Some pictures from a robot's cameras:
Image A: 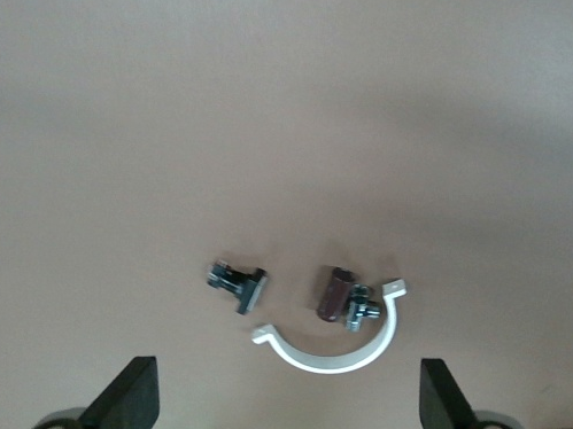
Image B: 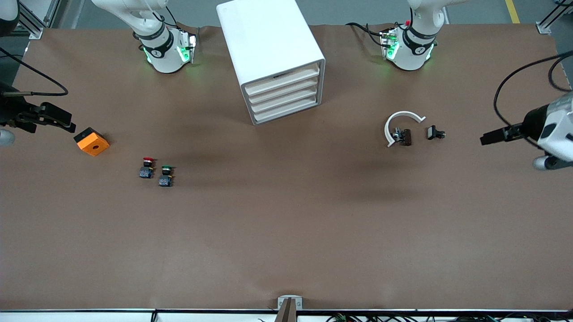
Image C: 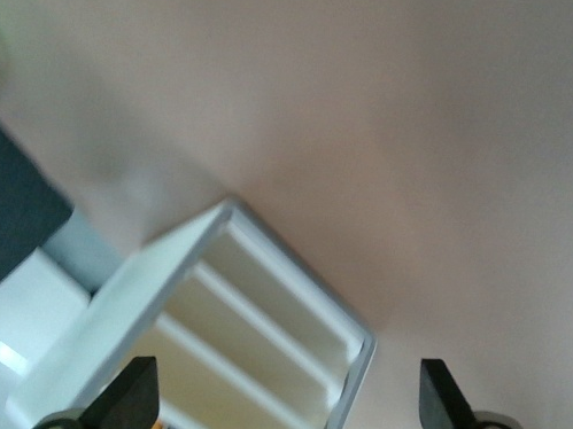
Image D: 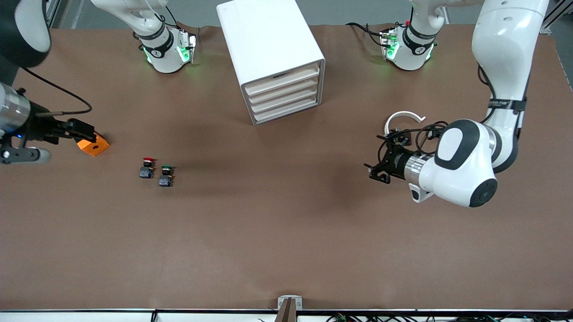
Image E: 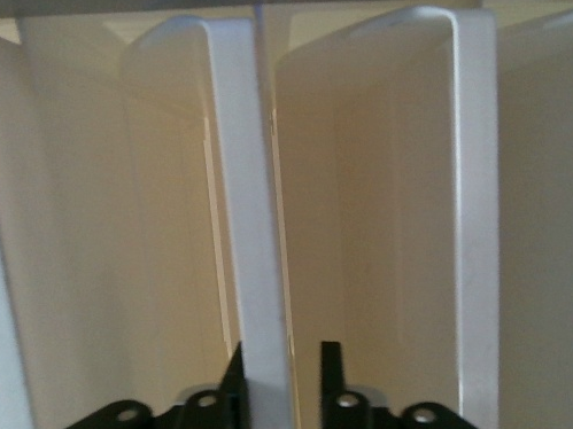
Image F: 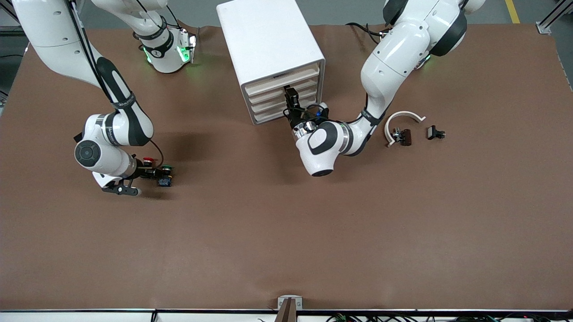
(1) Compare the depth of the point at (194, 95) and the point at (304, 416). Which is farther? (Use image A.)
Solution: point at (304, 416)
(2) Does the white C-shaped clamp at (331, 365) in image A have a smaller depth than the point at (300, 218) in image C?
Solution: No
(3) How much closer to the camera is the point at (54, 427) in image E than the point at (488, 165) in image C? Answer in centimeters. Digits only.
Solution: 18.7
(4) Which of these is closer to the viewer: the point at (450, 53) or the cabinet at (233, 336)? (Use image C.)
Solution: point at (450, 53)
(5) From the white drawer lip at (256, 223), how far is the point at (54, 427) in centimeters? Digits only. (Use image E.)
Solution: 8.3
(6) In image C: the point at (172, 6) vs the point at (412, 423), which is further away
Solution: point at (412, 423)
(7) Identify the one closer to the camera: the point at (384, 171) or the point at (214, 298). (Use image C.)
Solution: point at (384, 171)
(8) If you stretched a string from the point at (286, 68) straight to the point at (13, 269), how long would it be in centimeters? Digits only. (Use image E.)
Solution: 13.0
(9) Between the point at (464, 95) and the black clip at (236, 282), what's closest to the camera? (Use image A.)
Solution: point at (464, 95)
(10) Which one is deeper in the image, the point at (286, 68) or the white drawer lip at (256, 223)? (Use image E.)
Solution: point at (286, 68)
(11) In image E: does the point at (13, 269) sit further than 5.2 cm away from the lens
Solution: Yes
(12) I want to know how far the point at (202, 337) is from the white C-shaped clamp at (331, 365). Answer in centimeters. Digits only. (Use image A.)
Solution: 17.2
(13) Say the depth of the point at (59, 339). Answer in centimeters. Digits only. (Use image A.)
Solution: 60.7
